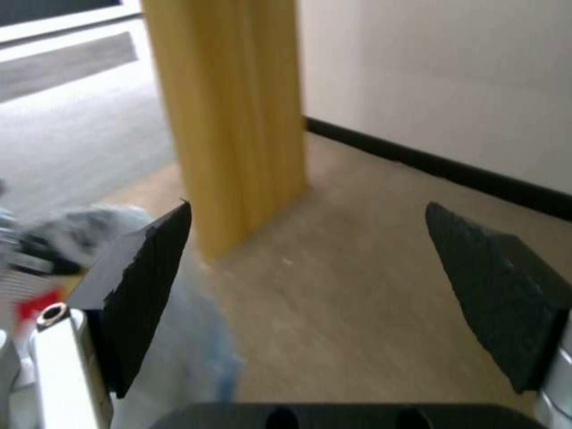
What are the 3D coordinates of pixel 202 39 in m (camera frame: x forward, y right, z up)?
(0.644, -0.190, 0.293)

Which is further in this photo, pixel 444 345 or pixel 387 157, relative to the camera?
pixel 387 157

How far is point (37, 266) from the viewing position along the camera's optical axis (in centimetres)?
28.1

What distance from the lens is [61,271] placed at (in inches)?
11.29

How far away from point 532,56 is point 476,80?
11.7 centimetres

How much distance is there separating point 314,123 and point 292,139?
31.0 cm

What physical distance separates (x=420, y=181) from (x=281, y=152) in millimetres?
457

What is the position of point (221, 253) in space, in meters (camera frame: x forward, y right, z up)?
(0.814, -0.184, -0.085)

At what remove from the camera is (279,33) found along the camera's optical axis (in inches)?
31.36

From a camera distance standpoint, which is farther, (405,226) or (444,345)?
(405,226)

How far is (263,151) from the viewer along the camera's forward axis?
867 mm

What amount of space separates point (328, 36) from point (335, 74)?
100 mm

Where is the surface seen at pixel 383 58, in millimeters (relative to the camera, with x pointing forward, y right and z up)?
(919, 307, 372)

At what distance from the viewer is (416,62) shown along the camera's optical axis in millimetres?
852

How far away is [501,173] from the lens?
799 mm

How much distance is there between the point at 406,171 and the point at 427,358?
56.9 centimetres

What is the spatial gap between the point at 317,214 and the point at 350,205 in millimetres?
103

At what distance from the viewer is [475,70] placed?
756 mm

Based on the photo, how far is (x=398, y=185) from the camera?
93.4cm

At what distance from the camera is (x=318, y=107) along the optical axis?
118.2cm

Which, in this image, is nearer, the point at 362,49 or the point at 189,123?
the point at 189,123
